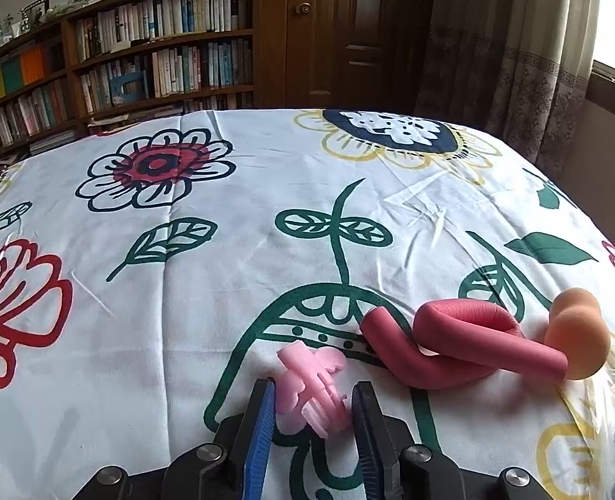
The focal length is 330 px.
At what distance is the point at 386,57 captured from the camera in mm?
1487

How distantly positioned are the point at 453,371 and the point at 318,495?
72mm

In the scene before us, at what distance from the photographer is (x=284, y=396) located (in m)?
0.117

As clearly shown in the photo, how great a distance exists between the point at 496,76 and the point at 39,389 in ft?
5.037

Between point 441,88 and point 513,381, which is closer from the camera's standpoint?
point 513,381

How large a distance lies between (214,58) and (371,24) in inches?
30.75

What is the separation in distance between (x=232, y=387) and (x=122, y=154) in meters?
0.277

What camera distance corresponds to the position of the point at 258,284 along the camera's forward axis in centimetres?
16.4

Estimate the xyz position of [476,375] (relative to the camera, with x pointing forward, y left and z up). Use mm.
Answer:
(122, -73, -51)

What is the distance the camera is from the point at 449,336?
120 mm

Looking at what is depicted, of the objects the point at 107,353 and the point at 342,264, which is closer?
the point at 107,353

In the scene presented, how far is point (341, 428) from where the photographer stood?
11.1cm

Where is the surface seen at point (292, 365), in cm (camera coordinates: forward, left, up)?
(12.5, 0.6, -4.5)

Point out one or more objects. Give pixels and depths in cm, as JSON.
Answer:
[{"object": "orange sponge", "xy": [576, 336], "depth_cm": 11.5}, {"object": "bent dark pink foam tube", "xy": [462, 352], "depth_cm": 11.7}]

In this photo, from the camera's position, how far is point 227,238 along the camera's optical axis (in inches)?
7.49

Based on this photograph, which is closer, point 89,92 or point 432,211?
point 432,211

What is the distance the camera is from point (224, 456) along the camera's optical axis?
7.0 centimetres

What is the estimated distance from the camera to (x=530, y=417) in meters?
0.113
